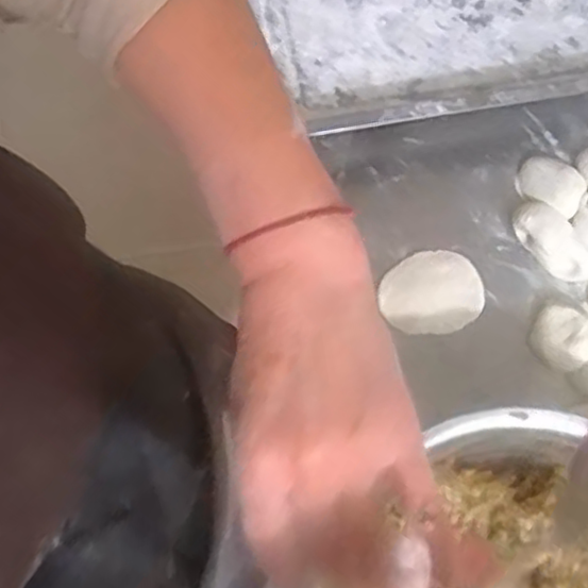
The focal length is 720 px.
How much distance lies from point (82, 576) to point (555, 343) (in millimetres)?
335

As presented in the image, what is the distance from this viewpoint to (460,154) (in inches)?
21.80

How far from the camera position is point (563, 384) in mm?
494

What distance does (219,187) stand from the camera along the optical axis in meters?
0.33

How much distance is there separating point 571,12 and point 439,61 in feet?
0.44

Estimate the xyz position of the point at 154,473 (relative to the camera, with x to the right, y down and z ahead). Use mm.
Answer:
(-56, 72, 316)

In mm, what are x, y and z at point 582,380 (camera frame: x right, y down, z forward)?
(197, 57, 488)

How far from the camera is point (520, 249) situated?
53.0 cm

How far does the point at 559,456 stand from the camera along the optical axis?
44.2 centimetres

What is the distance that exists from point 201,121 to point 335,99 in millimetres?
280

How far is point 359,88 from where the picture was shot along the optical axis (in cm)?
57.4

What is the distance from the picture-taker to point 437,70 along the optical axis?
57.7 centimetres

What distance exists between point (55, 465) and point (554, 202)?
0.42 metres

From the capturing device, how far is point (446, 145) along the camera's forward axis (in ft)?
1.83

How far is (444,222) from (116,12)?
0.29 metres

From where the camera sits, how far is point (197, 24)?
1.057ft

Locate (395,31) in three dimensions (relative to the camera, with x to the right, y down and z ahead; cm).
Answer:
(8.7, -22.6, 59.2)
